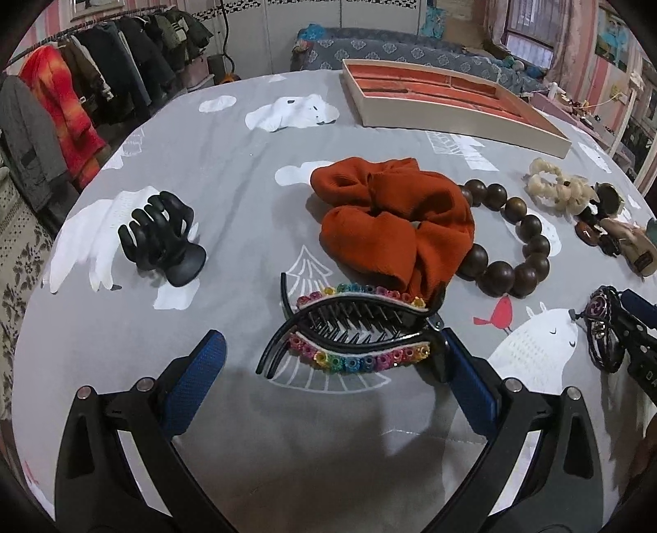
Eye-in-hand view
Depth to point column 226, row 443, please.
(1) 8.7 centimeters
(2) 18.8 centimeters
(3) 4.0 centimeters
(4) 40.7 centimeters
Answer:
1
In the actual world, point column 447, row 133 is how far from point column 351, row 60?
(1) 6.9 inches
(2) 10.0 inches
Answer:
2
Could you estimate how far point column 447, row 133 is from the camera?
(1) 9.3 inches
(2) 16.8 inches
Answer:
1
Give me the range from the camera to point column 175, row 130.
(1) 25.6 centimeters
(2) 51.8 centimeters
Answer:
1
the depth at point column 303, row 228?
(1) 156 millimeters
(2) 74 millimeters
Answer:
1
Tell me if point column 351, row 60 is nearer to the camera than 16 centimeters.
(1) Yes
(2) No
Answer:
2
